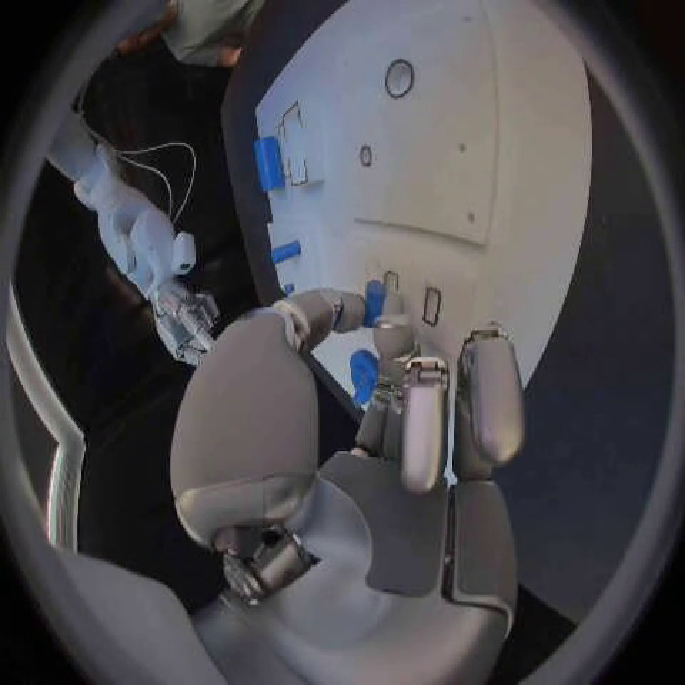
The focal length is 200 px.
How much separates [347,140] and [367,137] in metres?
0.023

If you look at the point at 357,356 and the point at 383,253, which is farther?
the point at 357,356

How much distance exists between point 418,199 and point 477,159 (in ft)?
0.136

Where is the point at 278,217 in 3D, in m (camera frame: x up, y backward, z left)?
(0.151, -0.256, 0.097)

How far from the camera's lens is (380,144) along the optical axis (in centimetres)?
10.3

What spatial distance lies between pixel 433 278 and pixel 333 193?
11.4 centimetres

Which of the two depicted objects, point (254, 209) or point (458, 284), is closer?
point (458, 284)

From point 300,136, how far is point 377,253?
123mm

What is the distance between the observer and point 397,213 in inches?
4.62

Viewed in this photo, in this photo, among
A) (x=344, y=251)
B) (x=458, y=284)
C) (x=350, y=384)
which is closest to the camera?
(x=458, y=284)

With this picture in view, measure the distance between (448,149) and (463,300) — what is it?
73mm

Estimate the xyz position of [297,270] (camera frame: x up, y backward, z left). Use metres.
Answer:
(0.083, -0.262, 0.066)

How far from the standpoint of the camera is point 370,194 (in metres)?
0.127

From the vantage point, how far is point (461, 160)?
74 mm

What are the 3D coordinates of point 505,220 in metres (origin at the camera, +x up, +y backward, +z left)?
(0.053, -0.074, -0.087)

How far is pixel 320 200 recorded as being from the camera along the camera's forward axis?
0.180 metres

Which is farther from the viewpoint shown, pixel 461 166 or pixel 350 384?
pixel 350 384

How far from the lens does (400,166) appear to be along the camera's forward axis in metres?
0.101

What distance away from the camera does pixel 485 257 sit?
0.091 metres

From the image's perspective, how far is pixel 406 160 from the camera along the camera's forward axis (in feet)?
0.316

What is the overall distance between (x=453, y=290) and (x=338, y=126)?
5.49 inches

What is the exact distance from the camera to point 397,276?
0.140 metres

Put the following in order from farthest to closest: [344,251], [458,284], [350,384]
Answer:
[350,384], [344,251], [458,284]
